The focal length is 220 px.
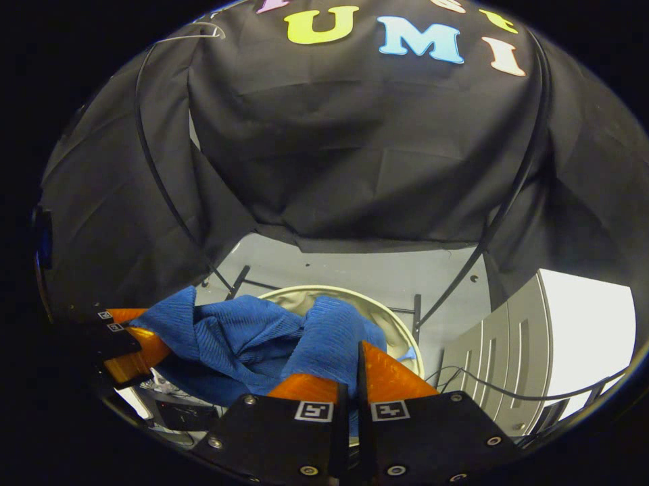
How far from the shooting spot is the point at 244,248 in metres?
1.097

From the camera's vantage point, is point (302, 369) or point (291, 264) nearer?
point (302, 369)

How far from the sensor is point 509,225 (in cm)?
77.4

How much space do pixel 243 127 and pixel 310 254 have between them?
721 mm

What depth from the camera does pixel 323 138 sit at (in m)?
0.723

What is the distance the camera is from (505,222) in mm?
792

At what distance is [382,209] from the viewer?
88.0 centimetres

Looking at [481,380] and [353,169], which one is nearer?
[481,380]

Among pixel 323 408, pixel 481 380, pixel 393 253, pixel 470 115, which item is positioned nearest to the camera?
pixel 323 408

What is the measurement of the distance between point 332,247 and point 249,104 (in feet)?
2.707

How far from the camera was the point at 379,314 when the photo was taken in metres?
0.442

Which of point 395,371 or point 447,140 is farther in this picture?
point 447,140

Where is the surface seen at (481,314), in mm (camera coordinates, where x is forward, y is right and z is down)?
(731, 688, 368)

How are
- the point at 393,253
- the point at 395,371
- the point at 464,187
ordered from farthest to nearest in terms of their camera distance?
the point at 393,253 > the point at 464,187 > the point at 395,371

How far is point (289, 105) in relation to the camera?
648 mm

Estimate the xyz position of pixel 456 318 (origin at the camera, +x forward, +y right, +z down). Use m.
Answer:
(0.743, 0.552, 0.370)

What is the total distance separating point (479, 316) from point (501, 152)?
2.684 feet

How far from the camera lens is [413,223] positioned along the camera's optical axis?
893 mm

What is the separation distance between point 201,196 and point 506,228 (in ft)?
5.095

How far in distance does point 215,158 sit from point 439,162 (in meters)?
0.943

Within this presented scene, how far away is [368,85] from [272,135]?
16.60 inches

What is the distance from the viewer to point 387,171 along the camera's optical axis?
76.6 cm

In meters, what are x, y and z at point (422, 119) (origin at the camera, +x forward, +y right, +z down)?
(0.598, 0.329, -0.507)
